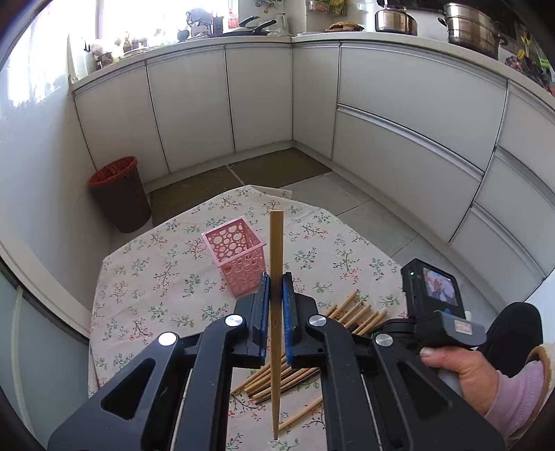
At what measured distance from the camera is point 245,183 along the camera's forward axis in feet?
3.65

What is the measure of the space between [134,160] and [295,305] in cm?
97.5

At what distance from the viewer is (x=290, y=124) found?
1272 millimetres

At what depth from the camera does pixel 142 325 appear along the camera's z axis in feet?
0.98

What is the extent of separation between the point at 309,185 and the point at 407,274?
2.985 ft

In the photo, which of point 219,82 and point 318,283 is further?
point 219,82

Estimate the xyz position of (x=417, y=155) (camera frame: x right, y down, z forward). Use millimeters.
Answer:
(523, -266, 639)

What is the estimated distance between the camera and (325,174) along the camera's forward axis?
116.2cm

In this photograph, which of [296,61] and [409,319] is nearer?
[409,319]

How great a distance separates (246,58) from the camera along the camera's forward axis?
2.836ft

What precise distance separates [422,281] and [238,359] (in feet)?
0.66

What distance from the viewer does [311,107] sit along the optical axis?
105.6 cm

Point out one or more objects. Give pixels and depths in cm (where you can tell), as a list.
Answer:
- pink holder [236, 253]
- single wooden chopstick [276, 271]: 11.4 cm
- tablecloth [145, 277]: 37.3 cm
- pink sleeve [517, 398]
- brown bin [121, 194]: 72.6 cm

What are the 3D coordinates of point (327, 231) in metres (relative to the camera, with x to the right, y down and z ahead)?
(0.110, 0.010, 0.462)

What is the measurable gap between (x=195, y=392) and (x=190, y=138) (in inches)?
46.83

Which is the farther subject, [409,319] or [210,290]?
[210,290]

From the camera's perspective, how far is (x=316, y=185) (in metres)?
1.08

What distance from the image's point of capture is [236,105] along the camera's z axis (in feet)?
3.37
